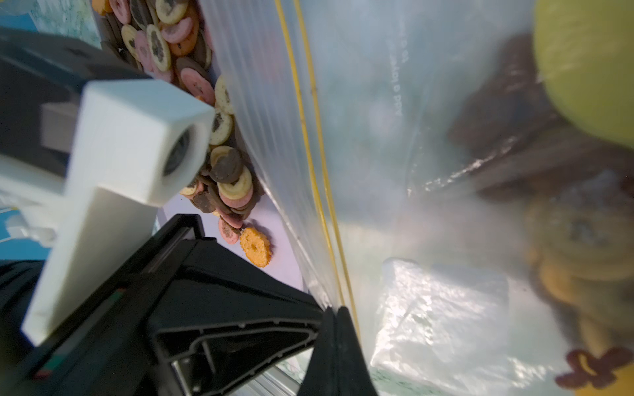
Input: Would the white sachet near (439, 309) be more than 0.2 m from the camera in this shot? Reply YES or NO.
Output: NO
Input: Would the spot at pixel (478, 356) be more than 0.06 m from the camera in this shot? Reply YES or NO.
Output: YES
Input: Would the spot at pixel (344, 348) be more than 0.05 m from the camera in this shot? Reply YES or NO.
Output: YES
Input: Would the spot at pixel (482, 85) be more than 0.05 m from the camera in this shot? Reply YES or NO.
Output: YES
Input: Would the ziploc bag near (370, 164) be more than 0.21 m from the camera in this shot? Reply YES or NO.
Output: NO
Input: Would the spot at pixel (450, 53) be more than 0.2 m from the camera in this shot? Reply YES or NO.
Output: NO
